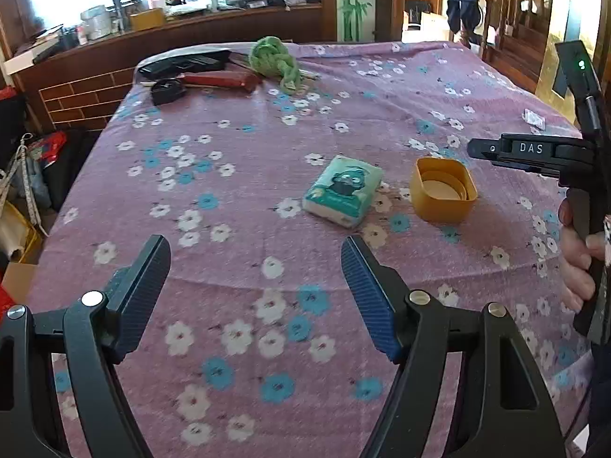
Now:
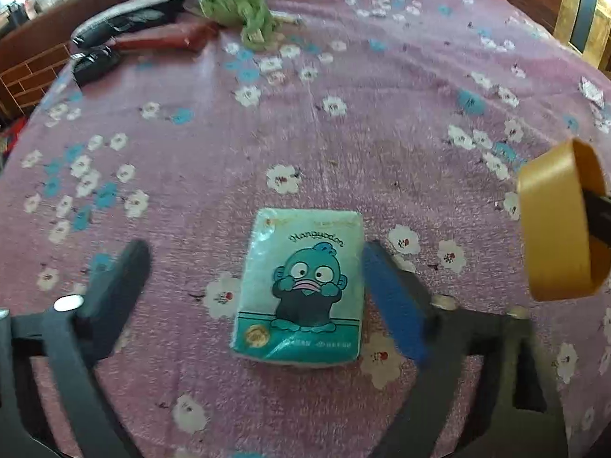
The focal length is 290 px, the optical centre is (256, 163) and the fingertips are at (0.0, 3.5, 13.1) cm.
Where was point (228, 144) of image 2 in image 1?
[281, 143]
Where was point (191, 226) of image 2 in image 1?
[265, 178]
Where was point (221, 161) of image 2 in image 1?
[279, 151]
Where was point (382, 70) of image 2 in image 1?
[371, 109]
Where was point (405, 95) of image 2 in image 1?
[384, 123]
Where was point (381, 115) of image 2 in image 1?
[369, 133]
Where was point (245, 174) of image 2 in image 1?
[293, 157]
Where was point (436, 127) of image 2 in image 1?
[401, 139]
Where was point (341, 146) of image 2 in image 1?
[345, 146]
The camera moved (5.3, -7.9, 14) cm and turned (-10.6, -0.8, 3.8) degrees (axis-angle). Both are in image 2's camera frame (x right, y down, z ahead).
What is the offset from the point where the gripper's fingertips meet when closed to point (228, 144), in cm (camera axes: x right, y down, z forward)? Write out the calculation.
In image 1: (281, 143)
Lens distortion: small
Without the rotation = (281, 143) rotated by (10.6, 0.8, -3.8) degrees = (283, 86)
Shift in y = 86 - 144 = -58 px
Pixels from centre = 86 - 163 = -77 px
Depth = (focal length * move down - pixels from centre * move ahead) / shift = (290 * (-7.9) - (-77) * 14) / (-58) = (-2291 - (-1078)) / (-58) = -1213 / (-58) = 20.9 cm
Right of the camera = (x - centre x) * depth / focal length = (228 - 256) * 20.9 / 290 = -2.0 cm
Down from the camera = (y - centre y) * depth / focal length = (144 - 163) * 20.9 / 290 = -1.4 cm
From the fingertips = (right, down, depth) - fingertips = (-2.0, -1.4, 20.9) - (0.0, 3.5, 13.1) = (-2.0, -4.9, 7.8) cm
Between the fingers? no
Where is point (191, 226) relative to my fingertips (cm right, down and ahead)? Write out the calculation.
In image 1: (265, 178)
Lens distortion: small
Without the rotation = (265, 178) rotated by (10.6, 0.8, -3.8) degrees = (268, 123)
Shift in y = 123 - 226 = -103 px
Pixels from centre = 123 - 163 = -40 px
Depth = (focal length * move down - pixels from centre * move ahead) / shift = (290 * (-7.9) - (-40) * 14) / (-103) = (-2291 - (-560)) / (-103) = -1731 / (-103) = 16.8 cm
Right of the camera ≈ -3.9 cm
Down from the camera ≈ 3.8 cm
From the fingertips = (right, down, depth) - fingertips = (-3.9, 3.8, 16.8) - (0.0, 3.5, 13.1) = (-3.9, 0.3, 3.7) cm
Between the fingers? no
